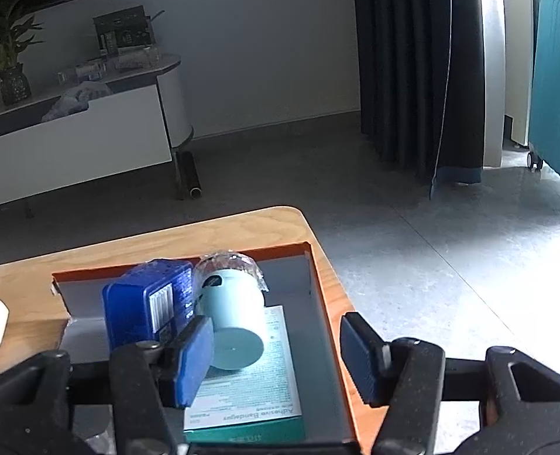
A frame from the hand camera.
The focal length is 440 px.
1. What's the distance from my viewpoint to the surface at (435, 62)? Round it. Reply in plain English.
The camera depth at the surface at (435, 62) is 103 cm.
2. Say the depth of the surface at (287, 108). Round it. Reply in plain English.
In camera coordinates, the surface at (287, 108) has a depth of 162 cm.
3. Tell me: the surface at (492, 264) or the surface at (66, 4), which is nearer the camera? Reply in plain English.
Between the surface at (492, 264) and the surface at (66, 4), the one closer to the camera is the surface at (492, 264).
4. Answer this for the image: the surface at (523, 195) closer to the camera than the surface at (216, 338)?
nope
